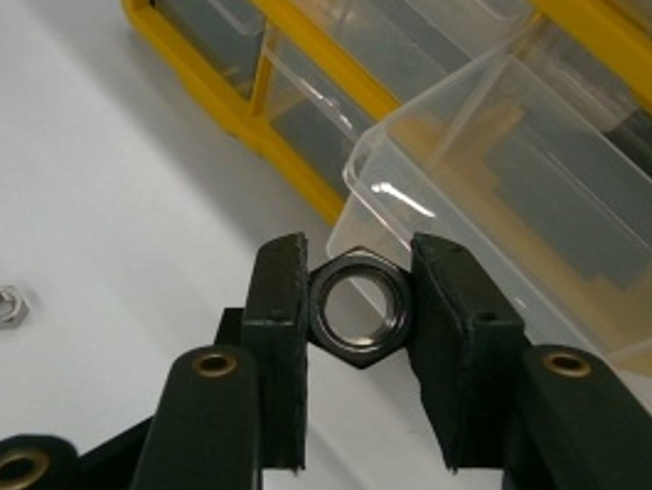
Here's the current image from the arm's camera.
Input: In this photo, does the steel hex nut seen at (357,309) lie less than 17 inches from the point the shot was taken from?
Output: Yes
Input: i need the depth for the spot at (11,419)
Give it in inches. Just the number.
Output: 10.5
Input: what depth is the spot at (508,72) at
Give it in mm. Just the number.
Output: 205
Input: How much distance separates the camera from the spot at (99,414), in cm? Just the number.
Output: 27.8
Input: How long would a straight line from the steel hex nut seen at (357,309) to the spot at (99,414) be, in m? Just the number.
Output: 0.161
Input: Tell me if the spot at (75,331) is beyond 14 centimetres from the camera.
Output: Yes
